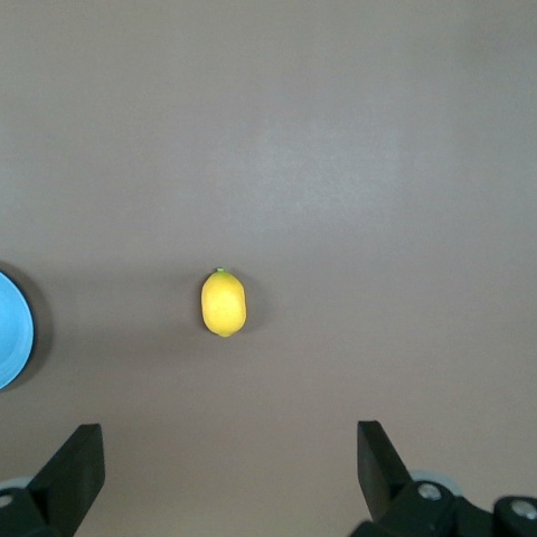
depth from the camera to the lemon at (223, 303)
about 22.1 in

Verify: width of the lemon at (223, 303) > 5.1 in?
no

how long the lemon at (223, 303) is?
about 3.5 in

